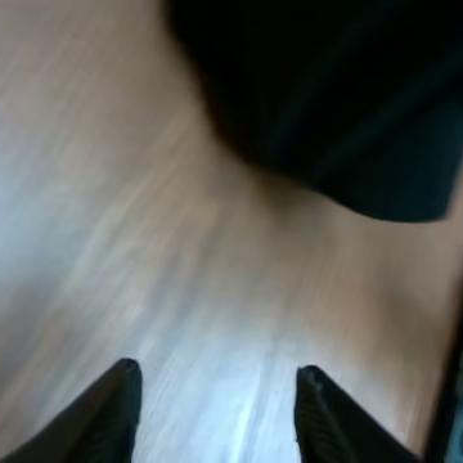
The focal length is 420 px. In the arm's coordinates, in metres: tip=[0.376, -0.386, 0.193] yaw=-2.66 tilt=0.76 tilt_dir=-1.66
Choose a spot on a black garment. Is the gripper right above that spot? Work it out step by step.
Black garment: at (396, 88)
Where the gripper would land: (77, 326)
Offset right in the image ~ 0.205 m
Offset up in the image ~ 0.174 m
Image right, in the arm's axes = (cos(yaw), sin(yaw)) = (cos(-2.66), sin(-2.66)) = (-0.886, -0.463)
Image up, in the arm's axes = (-sin(yaw), cos(yaw)) = (0.463, -0.886)
Move = offset right * image right + offset up * image up = 0.205 * (-0.886, -0.463) + 0.174 * (0.463, -0.886) = (-0.101, -0.249) m
Goal = tip + move = (0.376, -0.386) + (-0.101, -0.249) = (0.275, -0.635) m
Distance to move = sqrt((-0.101)**2 + (-0.249)**2) = 0.269 m
Lined up (within 0.02 m)? 0.269 >= 0.02, so no
